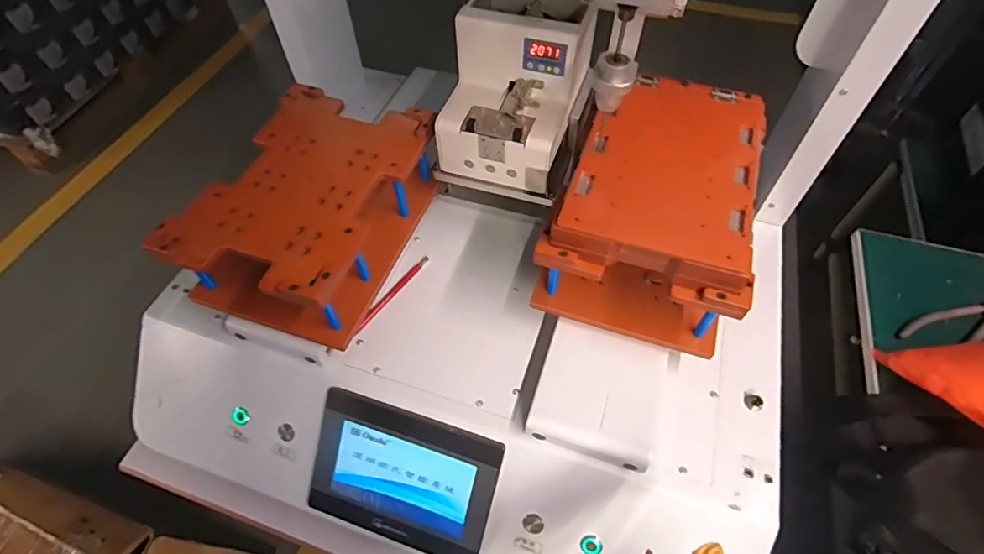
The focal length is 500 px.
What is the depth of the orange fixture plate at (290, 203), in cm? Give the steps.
Endpoints: (416, 109), (288, 334)
Actual size ≈ 29.5 cm
Size in the image = √((416 − 288)² + (334 − 109)²) = 259 px
Depth = focal length × actual size ÷ size in the image = 500 × 29.5 ÷ 259 = 56.9 cm
